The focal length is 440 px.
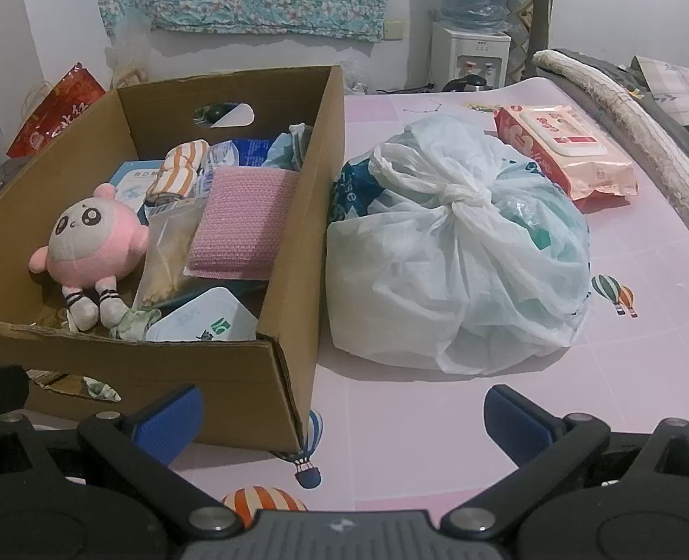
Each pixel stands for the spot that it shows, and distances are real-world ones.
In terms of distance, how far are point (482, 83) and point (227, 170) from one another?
4.694 feet

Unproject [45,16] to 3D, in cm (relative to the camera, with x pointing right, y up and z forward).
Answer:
(-104.0, 92.9, 107.8)

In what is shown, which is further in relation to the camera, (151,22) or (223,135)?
(151,22)

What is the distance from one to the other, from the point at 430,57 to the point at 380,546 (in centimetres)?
205.2

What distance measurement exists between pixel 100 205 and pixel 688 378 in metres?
0.53

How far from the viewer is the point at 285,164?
39.7 centimetres

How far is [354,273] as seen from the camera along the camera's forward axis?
291mm

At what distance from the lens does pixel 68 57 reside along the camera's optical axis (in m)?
1.28

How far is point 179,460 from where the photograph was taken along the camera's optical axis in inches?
10.25

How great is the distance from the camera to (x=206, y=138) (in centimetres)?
52.2

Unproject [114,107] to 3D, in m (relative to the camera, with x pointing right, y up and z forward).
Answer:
(-0.287, 0.217, 0.473)

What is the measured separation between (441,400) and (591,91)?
1.912 ft

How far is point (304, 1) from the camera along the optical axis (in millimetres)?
1575

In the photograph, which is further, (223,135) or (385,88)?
(385,88)

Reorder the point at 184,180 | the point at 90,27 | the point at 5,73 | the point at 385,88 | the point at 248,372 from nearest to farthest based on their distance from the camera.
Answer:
the point at 248,372, the point at 184,180, the point at 5,73, the point at 90,27, the point at 385,88

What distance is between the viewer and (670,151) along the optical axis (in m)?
0.45

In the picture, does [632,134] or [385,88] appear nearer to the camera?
[632,134]

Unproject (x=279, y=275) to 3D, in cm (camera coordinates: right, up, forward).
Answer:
(-3.2, 0.2, 21.3)

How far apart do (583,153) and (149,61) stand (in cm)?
186.9

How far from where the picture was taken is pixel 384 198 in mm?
318

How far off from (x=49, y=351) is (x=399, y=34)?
6.309 feet

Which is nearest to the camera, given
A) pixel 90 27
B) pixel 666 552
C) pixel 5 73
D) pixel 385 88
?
pixel 666 552

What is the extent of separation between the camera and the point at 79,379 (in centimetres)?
28.2
